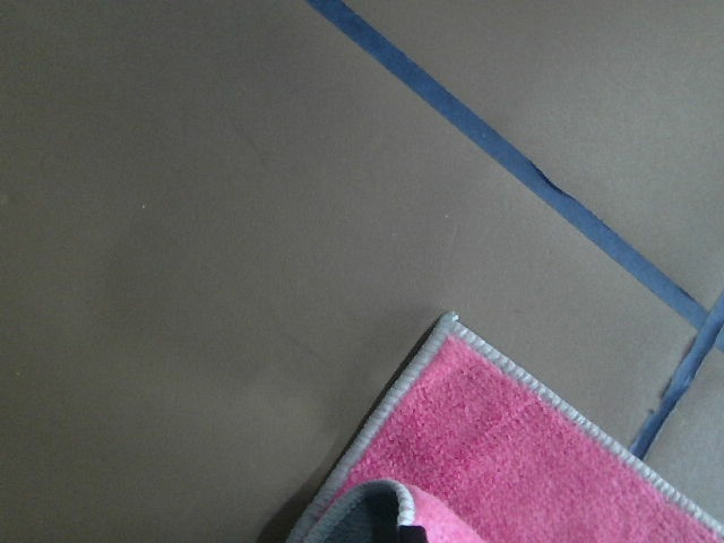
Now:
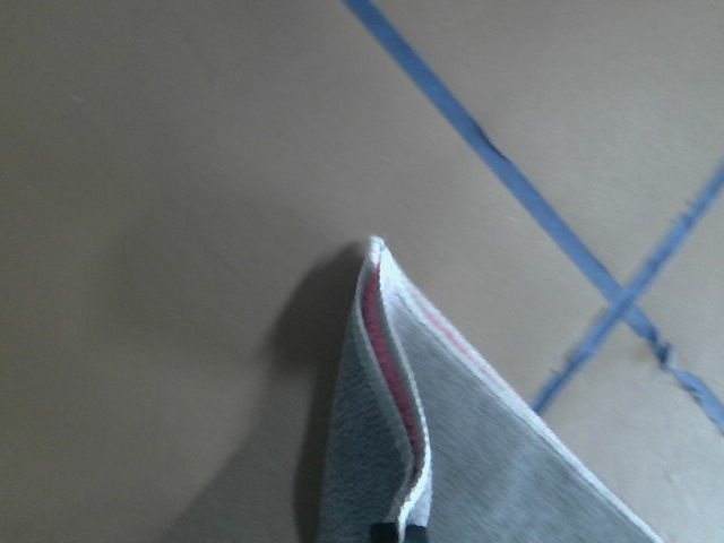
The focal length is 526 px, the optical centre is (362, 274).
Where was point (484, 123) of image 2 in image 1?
[543, 164]
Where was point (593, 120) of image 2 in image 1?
[656, 141]
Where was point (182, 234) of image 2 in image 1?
[256, 326]
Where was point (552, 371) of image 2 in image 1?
[650, 412]
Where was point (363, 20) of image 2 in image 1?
[406, 81]
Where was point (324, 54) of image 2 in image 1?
[371, 122]
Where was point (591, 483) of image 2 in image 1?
[705, 525]
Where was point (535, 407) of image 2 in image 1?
[639, 453]
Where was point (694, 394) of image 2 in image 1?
out of view
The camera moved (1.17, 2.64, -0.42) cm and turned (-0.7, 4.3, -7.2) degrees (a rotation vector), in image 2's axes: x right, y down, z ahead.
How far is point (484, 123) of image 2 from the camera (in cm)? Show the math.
Same point in image 1: (543, 164)
Lens distortion: small
Corrected for the turn = (543, 164) rotated by (0.7, -4.3, 7.2) degrees = (513, 181)
Shift in y = 181 − 123 = 58 px
Pixels from centre = 181 − 274 = -93 px
Depth = (focal length × move down − pixels from centre × move ahead) ÷ shift = (526 × 2.64 − (-93) × (-0.42)) ÷ 58 = (1388.64 − 39.06) ÷ 58 = 1349.58 ÷ 58 = 23.3 cm
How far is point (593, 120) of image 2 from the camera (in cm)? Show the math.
Same point in image 1: (656, 141)
Lens distortion: small
Corrected for the turn = (656, 141) rotated by (0.7, -4.3, 7.2) degrees = (621, 174)
Shift in y = 174 − 120 = 54 px
Pixels from centre = 174 − 274 = -100 px
Depth = (focal length × move down − pixels from centre × move ahead) ÷ shift = (526 × 2.64 − (-100) × (-0.42)) ÷ 54 = (1388.64 − 42) ÷ 54 = 1346.64 ÷ 54 = 24.9 cm
